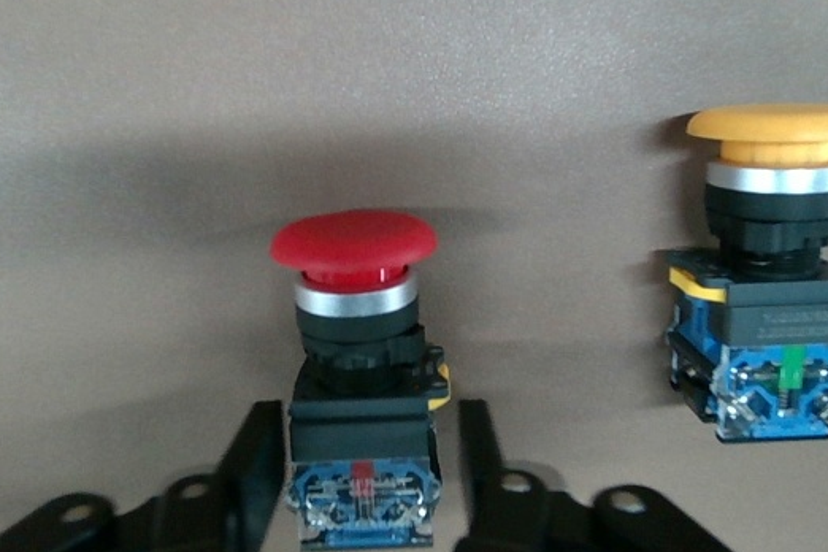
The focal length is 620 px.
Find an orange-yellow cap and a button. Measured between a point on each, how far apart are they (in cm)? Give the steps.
Orange-yellow cap: at (784, 124), depth: about 13.1 cm
Button: at (357, 246), depth: about 13.1 cm
Gap in the image plane: about 9.5 cm
Depth gap = 13.1 - 13.1 = 0.0 cm
Straight-line distance = sqrt(gap in the image plane^2 + depth gap^2) = sqrt(9.5^2 + 0.0^2) = 9.5 cm
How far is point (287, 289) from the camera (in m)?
0.163
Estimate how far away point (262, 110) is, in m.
0.156
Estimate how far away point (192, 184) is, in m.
0.159
